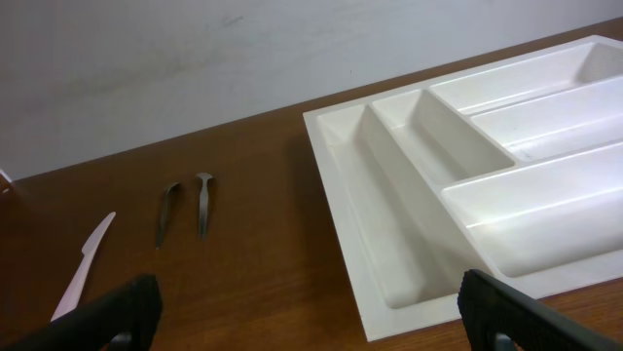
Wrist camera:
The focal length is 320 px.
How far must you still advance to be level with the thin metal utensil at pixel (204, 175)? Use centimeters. 35.3 cm
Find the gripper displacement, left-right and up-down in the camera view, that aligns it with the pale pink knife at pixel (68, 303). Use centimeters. Left: 25.9 cm and down: 19.5 cm
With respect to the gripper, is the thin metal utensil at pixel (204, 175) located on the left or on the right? Left
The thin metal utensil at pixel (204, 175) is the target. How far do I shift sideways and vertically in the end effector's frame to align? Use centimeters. Left: 16.2 cm and down: 13.5 cm
